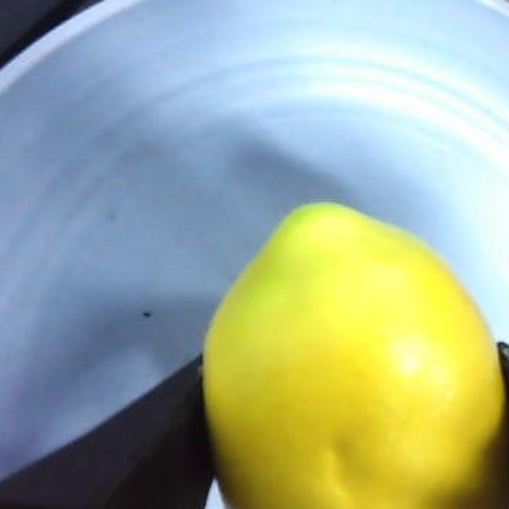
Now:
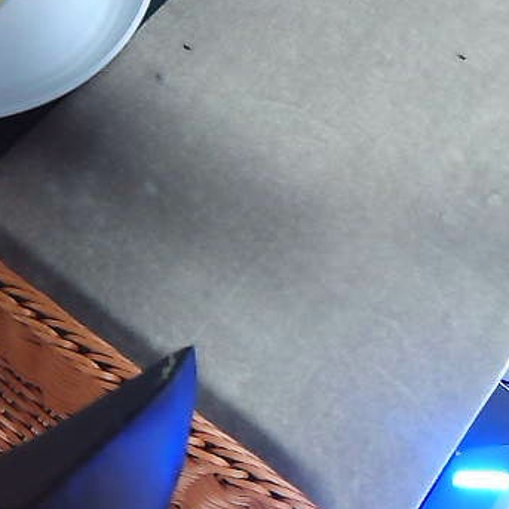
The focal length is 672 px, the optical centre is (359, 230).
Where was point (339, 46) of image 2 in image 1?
hidden
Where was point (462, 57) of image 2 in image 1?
out of view
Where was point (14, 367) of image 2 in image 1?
out of view
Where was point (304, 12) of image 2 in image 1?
out of view
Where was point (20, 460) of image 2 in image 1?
on the gripper
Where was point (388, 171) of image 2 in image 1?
hidden
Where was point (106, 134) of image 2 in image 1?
hidden
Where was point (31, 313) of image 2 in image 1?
out of view
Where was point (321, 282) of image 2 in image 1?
hidden
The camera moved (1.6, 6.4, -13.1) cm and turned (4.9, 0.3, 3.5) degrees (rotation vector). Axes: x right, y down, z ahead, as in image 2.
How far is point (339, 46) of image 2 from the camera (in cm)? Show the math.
In image 1: hidden, so can't triangulate
Estimated depth ≈ 40.8 cm
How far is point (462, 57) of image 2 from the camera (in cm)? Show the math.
In image 1: out of view, so can't triangulate
Estimated depth ≈ 42.5 cm
